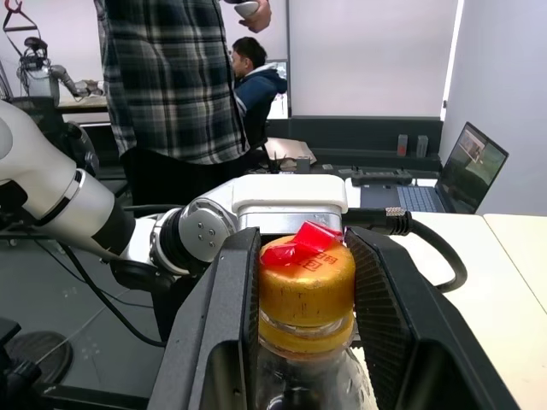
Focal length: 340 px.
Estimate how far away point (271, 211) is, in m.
0.12
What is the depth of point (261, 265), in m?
0.09
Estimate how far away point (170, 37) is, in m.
0.71
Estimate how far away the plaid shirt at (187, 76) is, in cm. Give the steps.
Physical span ≈ 28.9 cm
Edges: (105, 89), (232, 70)
Apparent span = sqrt((232 - 105)^2 + (89 - 70)^2) = 128 px
Depth = focal length * physical span / apparent span = 340 * 28.9 / 128 = 76.8 cm
